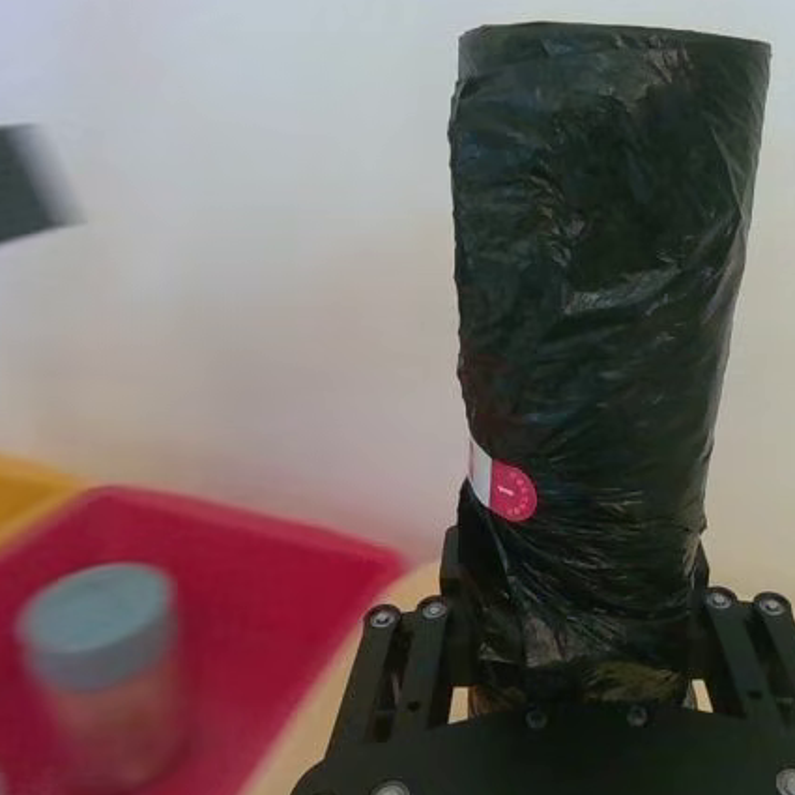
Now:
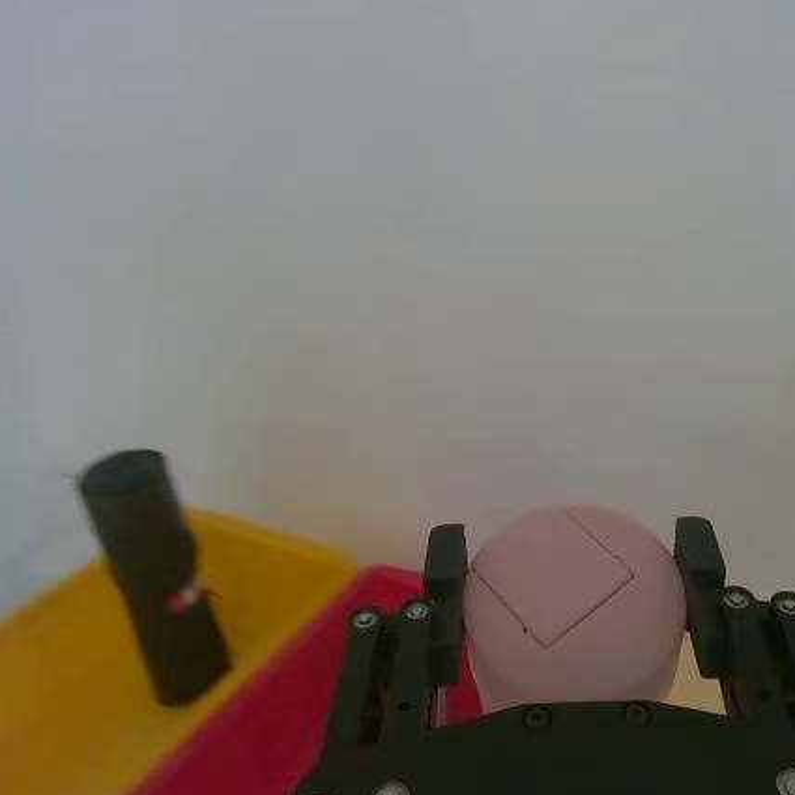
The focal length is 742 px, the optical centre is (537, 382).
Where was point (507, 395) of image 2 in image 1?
[274, 283]
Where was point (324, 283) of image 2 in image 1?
[49, 141]
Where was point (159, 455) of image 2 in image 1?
out of view
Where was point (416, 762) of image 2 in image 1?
on the gripper
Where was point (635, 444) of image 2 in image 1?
[419, 338]
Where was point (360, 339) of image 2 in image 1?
[95, 214]
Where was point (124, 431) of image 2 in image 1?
out of view
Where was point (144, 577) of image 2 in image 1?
out of view
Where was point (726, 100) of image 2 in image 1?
out of view
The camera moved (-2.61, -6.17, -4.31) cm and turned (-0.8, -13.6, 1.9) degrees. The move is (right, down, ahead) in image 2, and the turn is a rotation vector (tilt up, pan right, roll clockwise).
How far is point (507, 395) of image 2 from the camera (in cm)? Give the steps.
Same point in image 1: (274, 283)
Lens distortion: small
Corrected for the turn = (274, 283) rotated by (0.8, 13.6, -1.9) degrees = (457, 283)
Disparity in y = 283 - 395 = -112 px
Pixels from centre = 283 - 382 = -99 px
Depth = (focal length * move down - pixels from centre * move ahead) / disparity = (742 * (-6.17) - (-99) * (-4.31)) / (-112) = (-4578.14 - 426.69) / (-112) = -5004.83 / (-112) = 44.7 cm
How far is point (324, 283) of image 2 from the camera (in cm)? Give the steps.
Same point in image 1: (49, 141)
Lens distortion: small
Corrected for the turn = (49, 141) rotated by (0.8, 13.6, -1.9) degrees = (263, 169)
Disparity in y = 169 - 283 = -114 px
Pixels from centre = 169 - 382 = -213 px
Depth = (focal length * move down - pixels from centre * move ahead) / disparity = (742 * (-6.17) - (-213) * (-4.31)) / (-114) = (-4578.14 - 918.03) / (-114) = -5496.17 / (-114) = 48.2 cm
